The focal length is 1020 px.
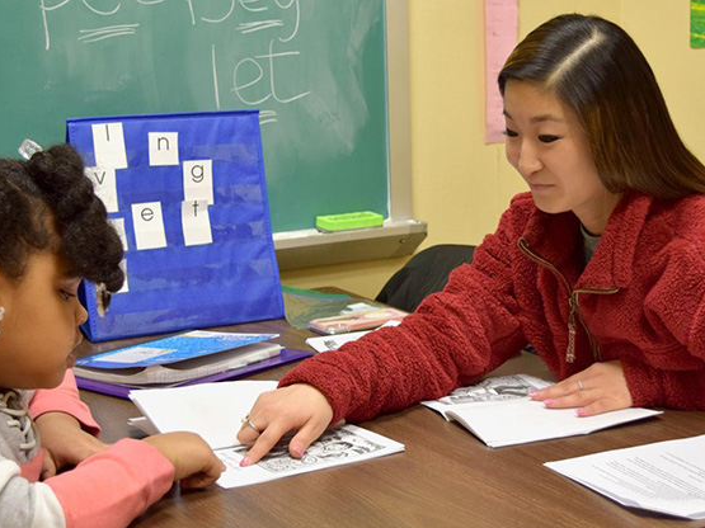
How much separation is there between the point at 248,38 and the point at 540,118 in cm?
118

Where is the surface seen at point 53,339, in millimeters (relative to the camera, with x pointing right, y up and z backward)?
(-315, -80, -1073)

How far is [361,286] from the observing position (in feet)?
8.96

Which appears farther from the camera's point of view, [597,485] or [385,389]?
[385,389]

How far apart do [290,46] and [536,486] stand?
5.16ft

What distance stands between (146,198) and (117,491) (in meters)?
1.03

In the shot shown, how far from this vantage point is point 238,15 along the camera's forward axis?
7.86ft

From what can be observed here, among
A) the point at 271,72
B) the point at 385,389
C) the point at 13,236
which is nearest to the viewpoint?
the point at 13,236

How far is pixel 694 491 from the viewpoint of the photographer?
1.10 metres

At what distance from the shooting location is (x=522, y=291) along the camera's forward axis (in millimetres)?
1595

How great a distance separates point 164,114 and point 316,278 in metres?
0.78

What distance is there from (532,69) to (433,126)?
4.30 ft

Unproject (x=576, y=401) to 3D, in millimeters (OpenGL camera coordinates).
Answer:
(308, -190, -1409)

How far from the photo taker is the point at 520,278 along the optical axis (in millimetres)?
1596

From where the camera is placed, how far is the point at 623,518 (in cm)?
106

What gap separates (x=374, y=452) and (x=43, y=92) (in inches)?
52.2

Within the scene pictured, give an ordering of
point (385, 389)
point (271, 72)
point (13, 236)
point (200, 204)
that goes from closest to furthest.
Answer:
point (13, 236)
point (385, 389)
point (200, 204)
point (271, 72)

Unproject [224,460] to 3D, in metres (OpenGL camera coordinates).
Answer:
(-0.16, -0.24, -1.25)

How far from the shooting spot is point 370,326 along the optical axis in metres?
1.92

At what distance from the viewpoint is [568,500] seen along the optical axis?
1.11m

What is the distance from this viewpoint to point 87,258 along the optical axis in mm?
1073

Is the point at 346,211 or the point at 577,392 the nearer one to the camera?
the point at 577,392

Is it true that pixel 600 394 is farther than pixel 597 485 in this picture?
Yes
